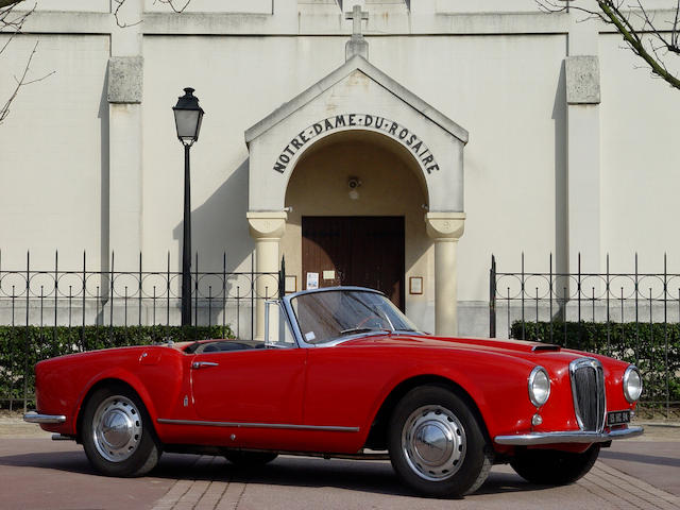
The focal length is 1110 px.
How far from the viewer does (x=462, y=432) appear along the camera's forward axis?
7070mm

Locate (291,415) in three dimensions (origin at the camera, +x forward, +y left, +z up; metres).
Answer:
(7.67, 0.33, -1.11)

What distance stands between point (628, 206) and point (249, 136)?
23.0 ft

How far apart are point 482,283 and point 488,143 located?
8.21ft

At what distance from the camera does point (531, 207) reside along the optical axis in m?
19.9

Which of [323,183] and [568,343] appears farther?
[323,183]

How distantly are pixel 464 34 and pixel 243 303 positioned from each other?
6.24m

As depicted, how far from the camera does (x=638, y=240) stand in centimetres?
1978

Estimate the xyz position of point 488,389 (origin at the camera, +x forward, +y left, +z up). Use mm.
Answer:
(7043, -940, -853)

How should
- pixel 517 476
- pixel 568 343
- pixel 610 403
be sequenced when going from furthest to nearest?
pixel 568 343
pixel 517 476
pixel 610 403

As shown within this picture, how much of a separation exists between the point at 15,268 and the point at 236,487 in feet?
42.7

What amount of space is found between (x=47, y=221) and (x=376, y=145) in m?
6.06

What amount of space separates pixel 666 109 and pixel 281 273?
9.05m

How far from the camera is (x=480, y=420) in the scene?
7105mm

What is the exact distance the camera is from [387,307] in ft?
28.4

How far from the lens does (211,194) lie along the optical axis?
65.5 feet

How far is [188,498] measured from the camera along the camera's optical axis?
7.35m

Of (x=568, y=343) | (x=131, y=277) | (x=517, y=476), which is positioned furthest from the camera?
(x=131, y=277)

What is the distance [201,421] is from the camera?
8062 mm

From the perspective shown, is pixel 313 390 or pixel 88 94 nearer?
pixel 313 390

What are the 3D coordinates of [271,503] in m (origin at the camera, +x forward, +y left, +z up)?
(7.19, 0.44, -1.61)

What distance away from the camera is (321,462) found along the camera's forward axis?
9.84 meters

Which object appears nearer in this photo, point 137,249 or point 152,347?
point 152,347
